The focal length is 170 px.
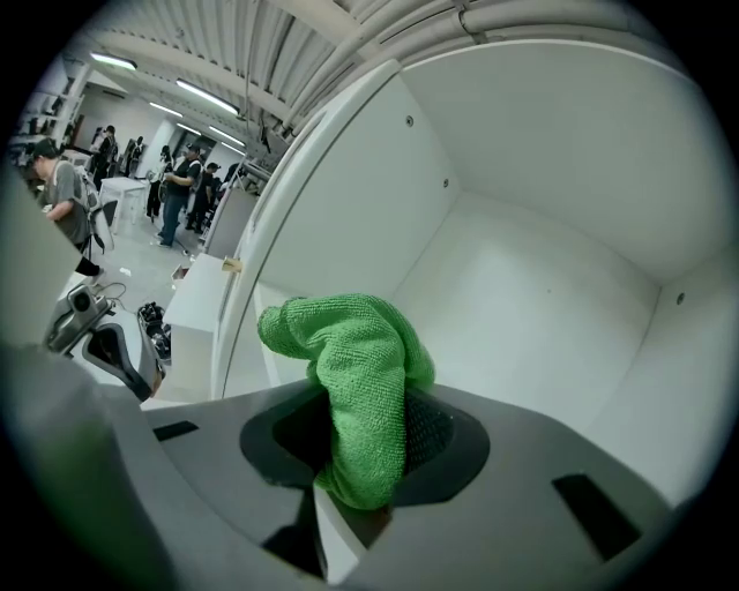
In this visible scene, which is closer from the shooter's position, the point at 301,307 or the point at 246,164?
the point at 301,307

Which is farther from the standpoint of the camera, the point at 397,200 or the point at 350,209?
the point at 397,200

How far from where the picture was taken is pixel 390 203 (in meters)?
0.232

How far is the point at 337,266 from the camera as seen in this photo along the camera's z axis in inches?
9.42

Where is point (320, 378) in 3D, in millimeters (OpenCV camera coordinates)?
(-25, 44, 81)

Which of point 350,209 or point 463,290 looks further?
point 463,290

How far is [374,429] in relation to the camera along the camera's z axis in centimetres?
6.9

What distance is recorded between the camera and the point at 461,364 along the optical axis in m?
0.238

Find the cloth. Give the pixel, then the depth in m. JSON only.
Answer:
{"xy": [345, 371], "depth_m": 0.078}

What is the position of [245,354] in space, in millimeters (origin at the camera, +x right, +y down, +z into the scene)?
(-187, 96, 221)

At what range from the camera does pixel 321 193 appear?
0.174 metres

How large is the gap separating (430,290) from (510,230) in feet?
0.565

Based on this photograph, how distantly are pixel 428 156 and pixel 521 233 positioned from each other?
188mm

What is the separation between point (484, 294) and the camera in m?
0.241

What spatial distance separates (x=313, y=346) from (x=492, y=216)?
13.19 inches

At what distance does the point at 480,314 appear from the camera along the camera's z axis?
0.238 m

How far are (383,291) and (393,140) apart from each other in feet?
0.796

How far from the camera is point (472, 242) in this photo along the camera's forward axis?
0.270 m
